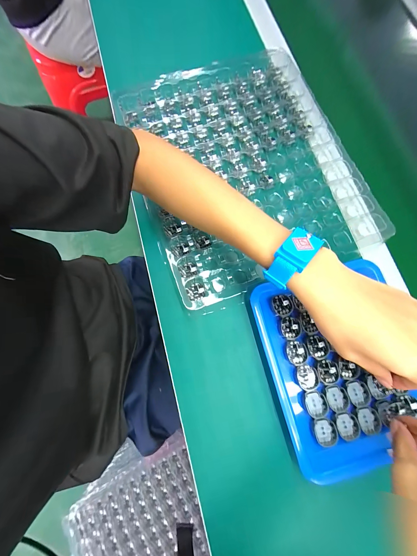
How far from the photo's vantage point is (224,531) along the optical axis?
0.250 metres

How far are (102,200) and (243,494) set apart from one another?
0.351m

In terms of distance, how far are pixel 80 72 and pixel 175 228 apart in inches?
33.70

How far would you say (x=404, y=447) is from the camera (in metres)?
0.208

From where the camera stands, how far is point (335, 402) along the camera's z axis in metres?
0.267

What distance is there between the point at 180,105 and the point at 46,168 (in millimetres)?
285

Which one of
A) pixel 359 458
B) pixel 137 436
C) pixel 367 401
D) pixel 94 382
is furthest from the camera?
pixel 137 436

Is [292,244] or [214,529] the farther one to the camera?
[214,529]

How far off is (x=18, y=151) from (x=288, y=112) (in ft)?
1.249

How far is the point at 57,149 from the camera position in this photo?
6.86 inches

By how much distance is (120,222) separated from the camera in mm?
271

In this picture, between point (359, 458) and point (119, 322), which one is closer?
point (359, 458)

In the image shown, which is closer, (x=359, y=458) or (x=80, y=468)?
(x=359, y=458)

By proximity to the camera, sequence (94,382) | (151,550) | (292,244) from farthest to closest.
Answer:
(151,550) > (94,382) > (292,244)

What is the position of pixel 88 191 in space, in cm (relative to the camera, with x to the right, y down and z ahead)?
(-10.3, -7.4, 19.5)

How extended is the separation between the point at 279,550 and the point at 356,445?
0.139m

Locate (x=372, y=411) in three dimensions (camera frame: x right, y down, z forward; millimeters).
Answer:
(191, 156, 265)

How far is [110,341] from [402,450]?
14.43 inches

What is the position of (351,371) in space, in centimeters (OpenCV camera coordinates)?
(17.2, 11.3, 27.4)

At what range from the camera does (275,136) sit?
1.188ft

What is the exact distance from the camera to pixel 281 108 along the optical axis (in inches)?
14.57

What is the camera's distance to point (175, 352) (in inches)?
11.57

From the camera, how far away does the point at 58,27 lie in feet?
2.065
